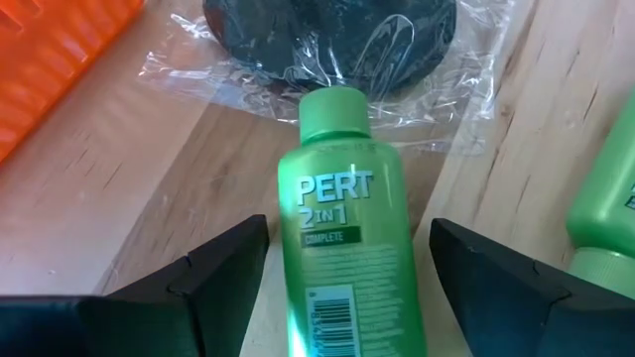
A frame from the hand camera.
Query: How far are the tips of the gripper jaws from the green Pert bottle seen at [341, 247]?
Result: 2.5 centimetres
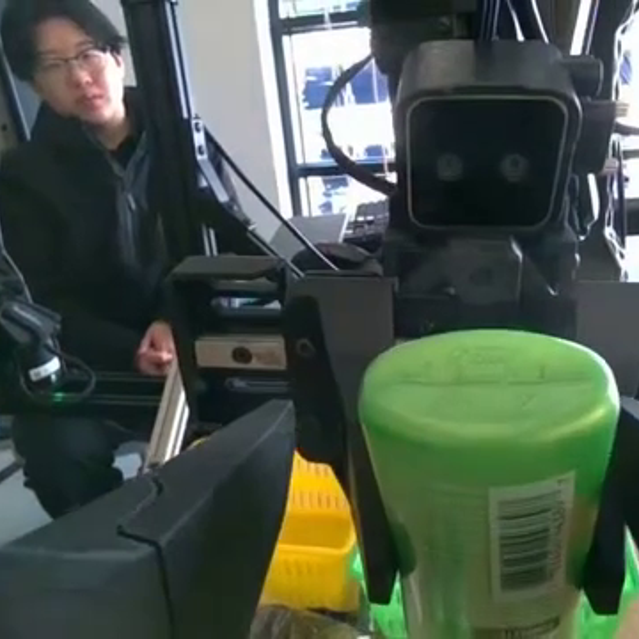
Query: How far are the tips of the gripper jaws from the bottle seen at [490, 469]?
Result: 3.2 centimetres
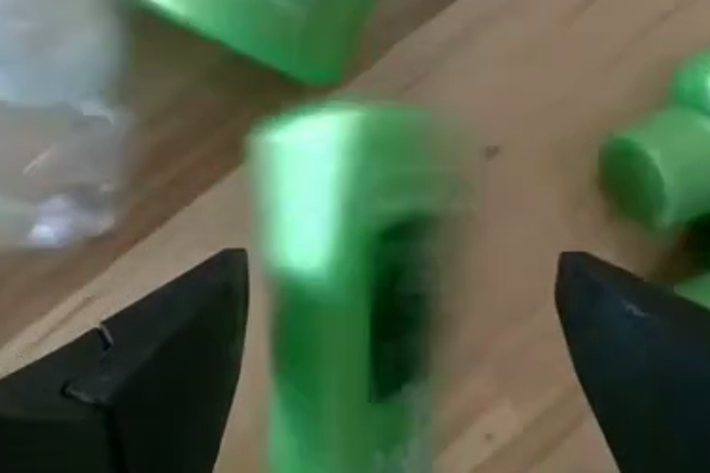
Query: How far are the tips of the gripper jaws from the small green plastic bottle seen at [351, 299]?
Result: 1.5 centimetres
